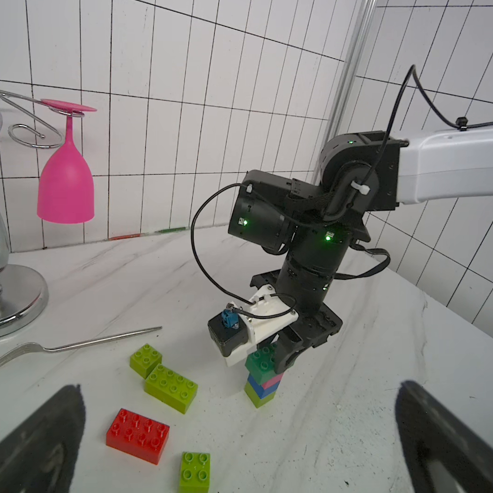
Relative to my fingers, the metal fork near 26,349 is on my left.
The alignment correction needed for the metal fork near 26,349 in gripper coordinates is 27.9 cm to the left and 25.1 cm down.
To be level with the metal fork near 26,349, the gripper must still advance 24.0 cm.
